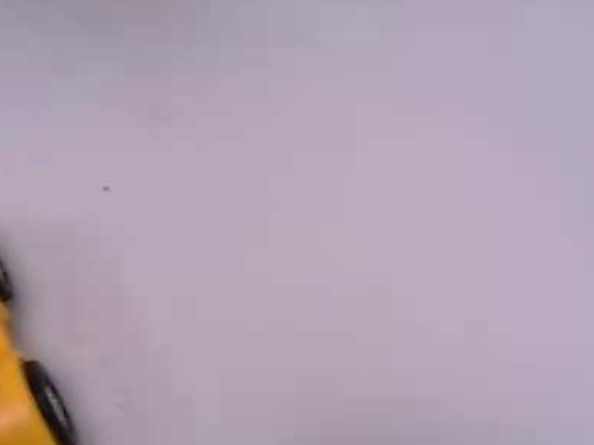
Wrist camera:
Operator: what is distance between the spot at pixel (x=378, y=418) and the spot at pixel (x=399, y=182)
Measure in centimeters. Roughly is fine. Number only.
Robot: 8
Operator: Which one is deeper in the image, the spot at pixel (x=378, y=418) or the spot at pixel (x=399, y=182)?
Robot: spot at pixel (x=399, y=182)
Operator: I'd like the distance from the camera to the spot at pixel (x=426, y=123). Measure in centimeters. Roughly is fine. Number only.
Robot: 23
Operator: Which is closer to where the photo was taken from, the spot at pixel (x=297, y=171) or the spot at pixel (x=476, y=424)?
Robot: spot at pixel (x=476, y=424)
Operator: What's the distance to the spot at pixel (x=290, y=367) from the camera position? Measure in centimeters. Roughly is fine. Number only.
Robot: 17
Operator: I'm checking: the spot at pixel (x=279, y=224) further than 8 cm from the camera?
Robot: Yes.
